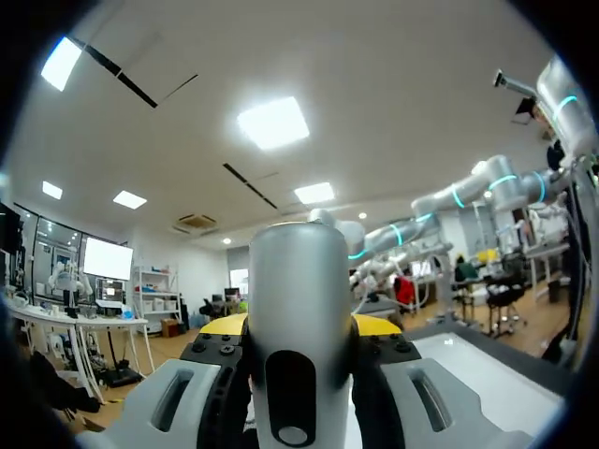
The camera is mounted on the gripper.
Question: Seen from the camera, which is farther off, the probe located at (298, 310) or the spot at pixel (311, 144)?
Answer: the spot at pixel (311, 144)

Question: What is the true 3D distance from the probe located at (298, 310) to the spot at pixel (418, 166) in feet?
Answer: 11.7 ft

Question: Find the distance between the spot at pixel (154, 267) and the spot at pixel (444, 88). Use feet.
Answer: 20.1 ft

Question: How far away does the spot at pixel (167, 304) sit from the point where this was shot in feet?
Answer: 11.7 ft

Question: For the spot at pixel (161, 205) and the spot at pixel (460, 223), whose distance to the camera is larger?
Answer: the spot at pixel (460, 223)

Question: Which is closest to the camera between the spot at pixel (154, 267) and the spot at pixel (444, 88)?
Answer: the spot at pixel (444, 88)

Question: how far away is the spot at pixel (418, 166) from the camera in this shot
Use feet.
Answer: 9.3 ft

